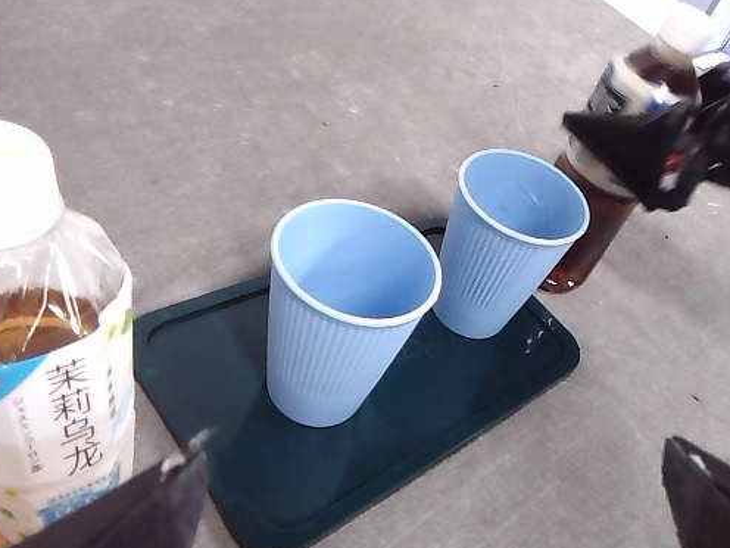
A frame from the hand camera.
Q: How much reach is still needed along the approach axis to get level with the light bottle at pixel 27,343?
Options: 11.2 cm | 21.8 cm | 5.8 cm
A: 5.8 cm
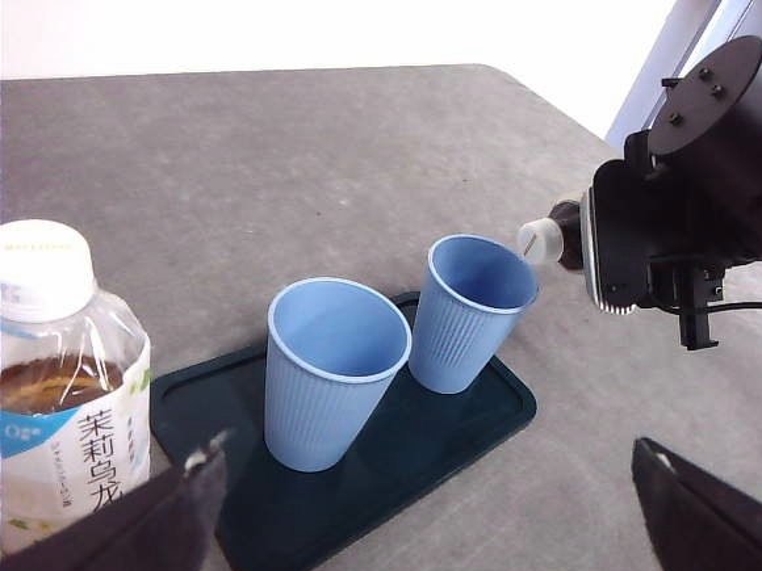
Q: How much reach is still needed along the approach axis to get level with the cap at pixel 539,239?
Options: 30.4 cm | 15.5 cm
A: 30.4 cm
